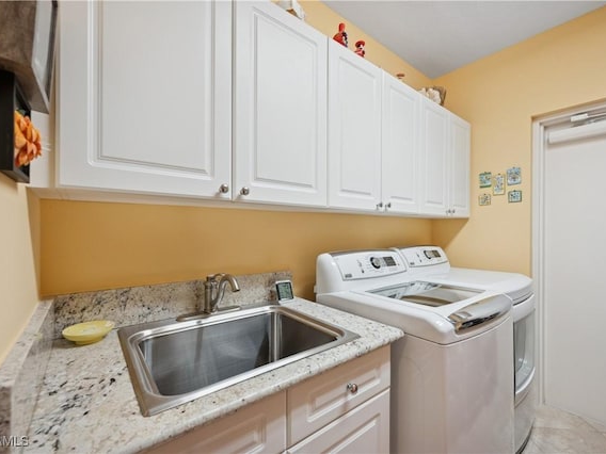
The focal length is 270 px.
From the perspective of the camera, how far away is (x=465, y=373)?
3.52ft

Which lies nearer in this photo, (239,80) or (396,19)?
(239,80)

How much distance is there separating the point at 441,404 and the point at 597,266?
5.65ft

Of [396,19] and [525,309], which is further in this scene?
[396,19]

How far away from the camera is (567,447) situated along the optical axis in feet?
5.48

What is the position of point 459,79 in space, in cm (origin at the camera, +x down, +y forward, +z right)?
(-130, 245, 137)

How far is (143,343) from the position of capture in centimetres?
97

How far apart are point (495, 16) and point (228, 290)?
2411mm

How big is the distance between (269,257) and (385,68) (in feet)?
5.85

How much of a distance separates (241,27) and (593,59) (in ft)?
7.49

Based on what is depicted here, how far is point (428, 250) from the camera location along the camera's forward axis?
82.3 inches

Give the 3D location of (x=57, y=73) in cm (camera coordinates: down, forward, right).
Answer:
(-40, 70, -64)

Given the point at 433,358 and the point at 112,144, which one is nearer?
the point at 112,144

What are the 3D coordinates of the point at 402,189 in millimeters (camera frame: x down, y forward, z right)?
(-236, 1722, 618)

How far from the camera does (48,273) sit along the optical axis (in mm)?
934

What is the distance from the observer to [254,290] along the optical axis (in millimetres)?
1381

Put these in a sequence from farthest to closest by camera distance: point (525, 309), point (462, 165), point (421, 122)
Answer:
1. point (462, 165)
2. point (421, 122)
3. point (525, 309)

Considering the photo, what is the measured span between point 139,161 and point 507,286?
1888mm

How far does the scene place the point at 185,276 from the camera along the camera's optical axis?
1.22 meters

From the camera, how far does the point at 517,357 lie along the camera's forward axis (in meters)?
1.55

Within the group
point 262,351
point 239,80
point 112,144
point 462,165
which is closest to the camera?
point 112,144

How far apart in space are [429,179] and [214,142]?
1530mm

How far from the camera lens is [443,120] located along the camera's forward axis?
206 centimetres
